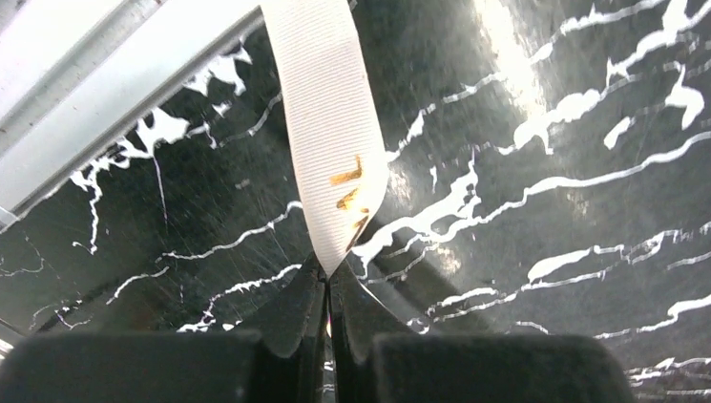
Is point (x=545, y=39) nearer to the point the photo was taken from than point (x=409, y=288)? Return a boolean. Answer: True
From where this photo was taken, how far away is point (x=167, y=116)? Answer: ~5.8 in.
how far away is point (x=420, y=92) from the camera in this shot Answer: ~5.5 in.
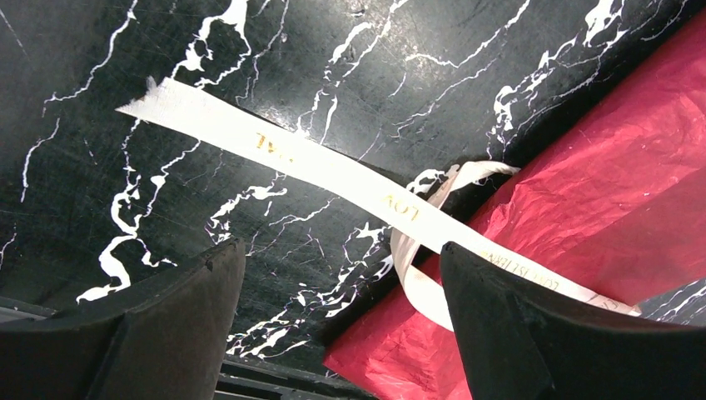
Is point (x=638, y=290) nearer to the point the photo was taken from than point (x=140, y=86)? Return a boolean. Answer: False
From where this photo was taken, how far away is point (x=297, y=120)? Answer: ~7.8 in.
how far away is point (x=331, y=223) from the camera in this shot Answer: ~9.6 in.
